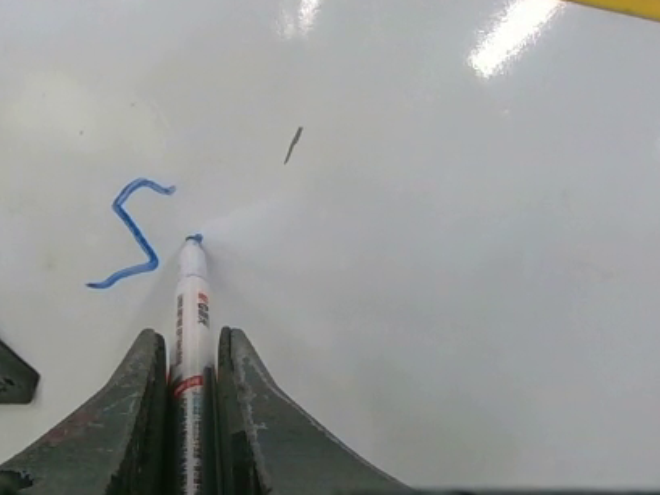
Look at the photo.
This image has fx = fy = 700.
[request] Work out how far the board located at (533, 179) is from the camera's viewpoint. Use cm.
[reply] 19.3 cm
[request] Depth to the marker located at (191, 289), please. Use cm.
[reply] 17.0 cm
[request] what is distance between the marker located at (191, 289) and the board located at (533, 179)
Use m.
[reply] 0.094 m
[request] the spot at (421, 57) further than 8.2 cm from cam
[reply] yes
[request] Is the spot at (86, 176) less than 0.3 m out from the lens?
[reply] yes
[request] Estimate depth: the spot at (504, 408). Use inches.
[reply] 8.5 in
